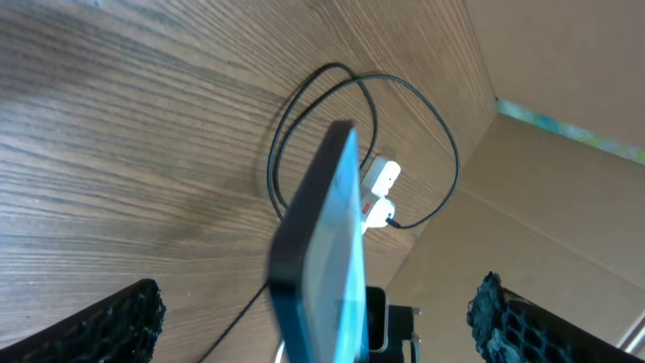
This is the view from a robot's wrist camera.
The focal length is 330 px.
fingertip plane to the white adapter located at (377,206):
36.4 cm
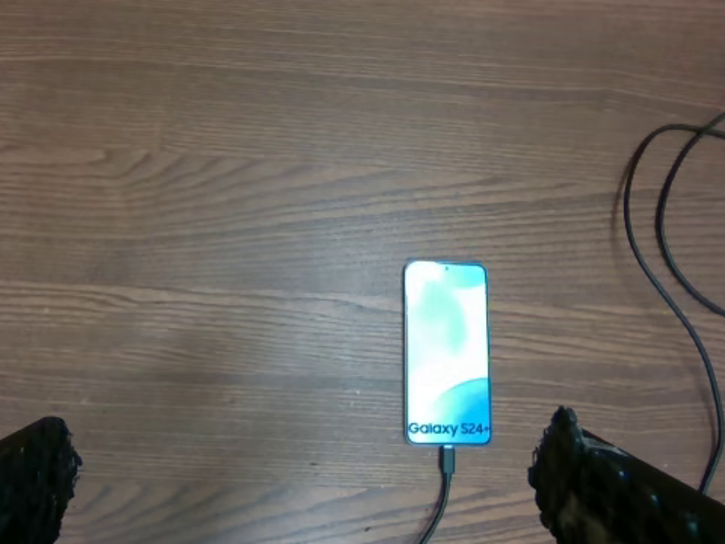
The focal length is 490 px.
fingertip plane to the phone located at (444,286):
32.0 cm
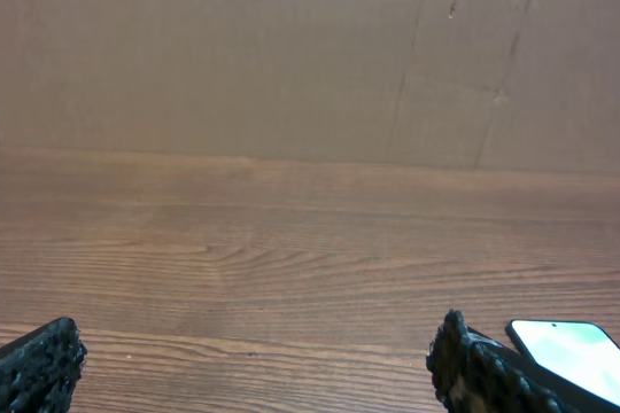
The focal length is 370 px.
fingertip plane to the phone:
14.2 cm
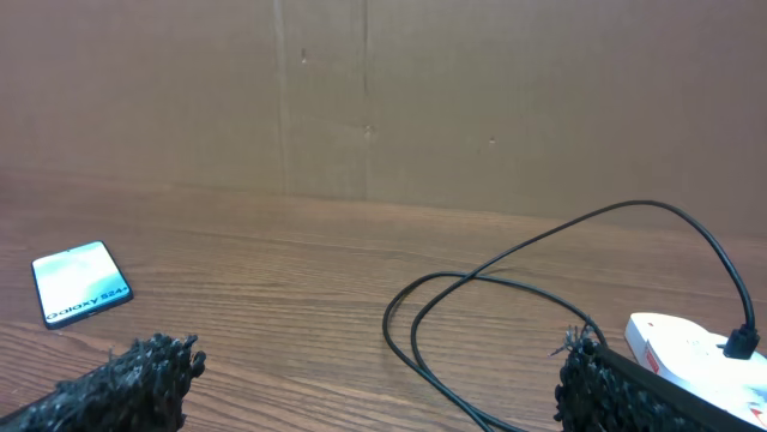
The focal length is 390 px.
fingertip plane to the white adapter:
14.8 cm
